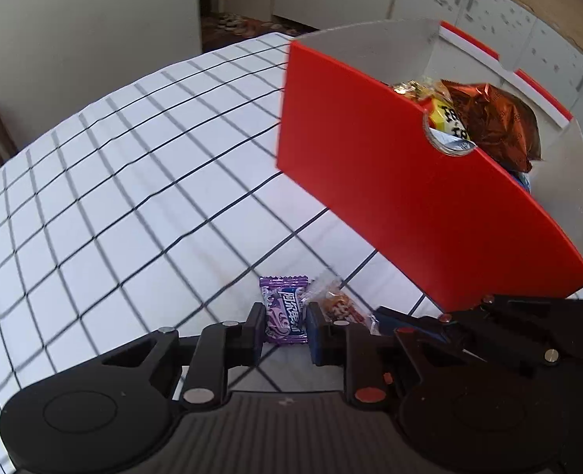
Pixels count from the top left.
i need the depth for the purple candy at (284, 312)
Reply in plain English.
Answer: Roughly 153 millimetres from the viewpoint.
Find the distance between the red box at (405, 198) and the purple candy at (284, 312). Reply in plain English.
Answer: Roughly 93 millimetres in a straight line.
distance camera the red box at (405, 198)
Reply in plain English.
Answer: It's 159 millimetres away.
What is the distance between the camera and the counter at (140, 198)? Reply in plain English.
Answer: The camera is 203 millimetres from the counter at (140, 198).
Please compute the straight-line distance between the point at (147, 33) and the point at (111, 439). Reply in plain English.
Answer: About 1112 millimetres.
